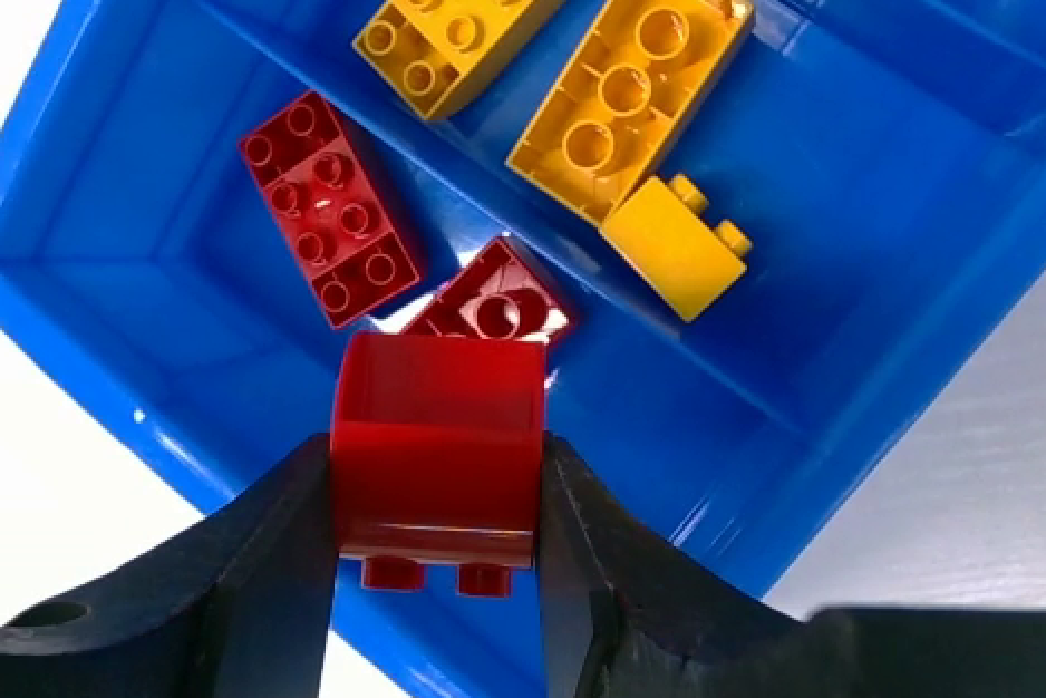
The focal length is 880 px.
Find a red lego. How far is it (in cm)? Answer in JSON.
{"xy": [438, 420], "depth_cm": 13.6}
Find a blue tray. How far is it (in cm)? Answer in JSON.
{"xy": [944, 90], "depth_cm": 20.6}
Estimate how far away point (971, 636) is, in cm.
3.4
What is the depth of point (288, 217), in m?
0.254
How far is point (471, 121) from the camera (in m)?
0.253
